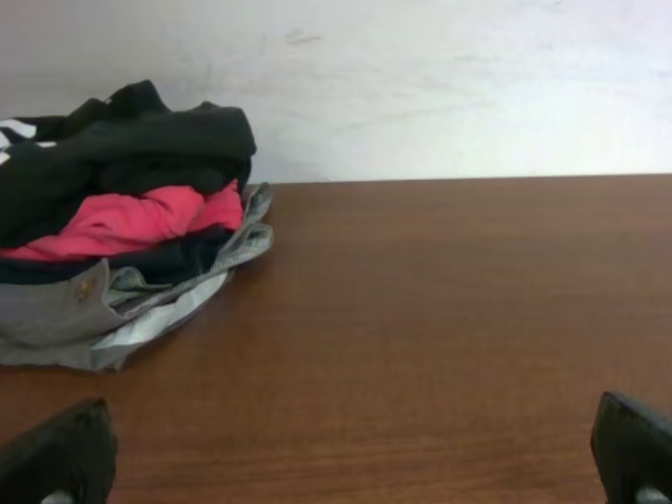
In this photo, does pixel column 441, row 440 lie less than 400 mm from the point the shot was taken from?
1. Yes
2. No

1. Yes

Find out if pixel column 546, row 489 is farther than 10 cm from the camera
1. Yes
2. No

1. Yes

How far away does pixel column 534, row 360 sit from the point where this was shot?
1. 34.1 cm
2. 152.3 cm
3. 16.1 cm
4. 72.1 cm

1. 34.1 cm

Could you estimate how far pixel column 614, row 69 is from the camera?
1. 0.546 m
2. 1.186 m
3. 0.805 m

1. 0.546 m

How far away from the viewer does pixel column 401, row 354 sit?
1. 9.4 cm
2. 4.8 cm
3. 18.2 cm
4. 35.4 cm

4. 35.4 cm

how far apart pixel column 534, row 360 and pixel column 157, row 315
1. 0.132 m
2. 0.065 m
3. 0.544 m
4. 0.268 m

4. 0.268 m

